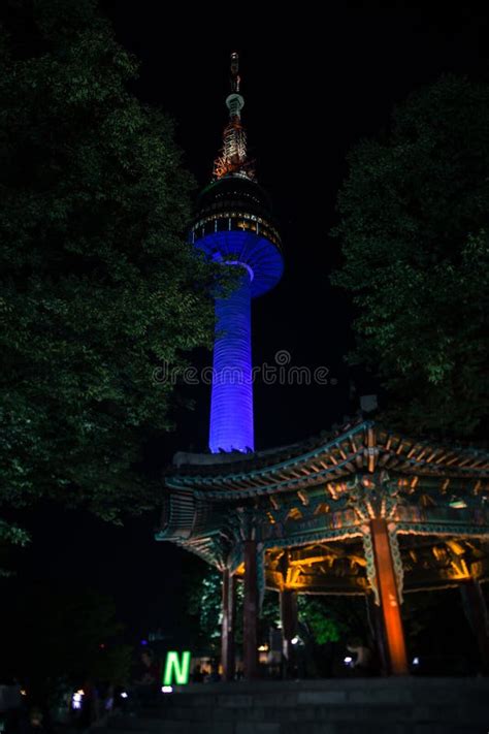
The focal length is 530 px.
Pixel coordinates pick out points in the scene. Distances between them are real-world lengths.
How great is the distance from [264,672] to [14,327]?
37.7 feet

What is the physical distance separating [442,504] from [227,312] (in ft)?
104

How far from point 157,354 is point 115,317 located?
1.74 m

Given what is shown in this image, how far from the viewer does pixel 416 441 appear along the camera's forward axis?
12.9 metres

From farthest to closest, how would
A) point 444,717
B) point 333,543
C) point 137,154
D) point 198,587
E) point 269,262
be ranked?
point 269,262
point 198,587
point 333,543
point 137,154
point 444,717

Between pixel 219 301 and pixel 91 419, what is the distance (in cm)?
3292

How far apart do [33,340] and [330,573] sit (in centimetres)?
1345

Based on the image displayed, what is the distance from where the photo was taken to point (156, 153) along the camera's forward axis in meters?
13.1

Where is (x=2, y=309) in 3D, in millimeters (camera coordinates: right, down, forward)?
(-4401, -1051, 9664)

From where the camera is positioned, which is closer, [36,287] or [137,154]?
[36,287]

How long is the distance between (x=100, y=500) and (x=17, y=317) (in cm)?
737

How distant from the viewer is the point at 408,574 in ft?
59.3

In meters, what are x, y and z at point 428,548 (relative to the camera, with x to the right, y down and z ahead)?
(6.03, 5.94, 17.39)

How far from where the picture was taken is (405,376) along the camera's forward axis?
530 inches

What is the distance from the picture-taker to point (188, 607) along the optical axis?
103ft

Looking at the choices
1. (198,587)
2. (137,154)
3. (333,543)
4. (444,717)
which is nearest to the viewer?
(444,717)

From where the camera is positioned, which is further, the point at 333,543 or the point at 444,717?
the point at 333,543

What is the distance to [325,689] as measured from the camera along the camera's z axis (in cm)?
1106

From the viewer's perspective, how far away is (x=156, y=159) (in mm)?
13086

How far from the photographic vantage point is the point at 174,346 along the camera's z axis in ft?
42.7

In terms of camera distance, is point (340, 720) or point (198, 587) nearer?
point (340, 720)

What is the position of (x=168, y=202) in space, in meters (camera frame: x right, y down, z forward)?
(-2.00, -4.32, 13.99)

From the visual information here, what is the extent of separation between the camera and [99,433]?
531 inches
